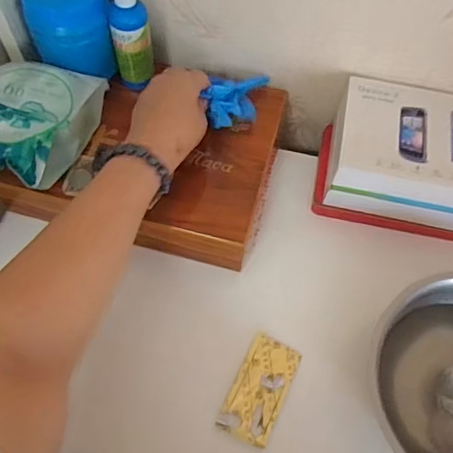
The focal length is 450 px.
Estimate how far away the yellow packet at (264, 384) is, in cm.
44.4
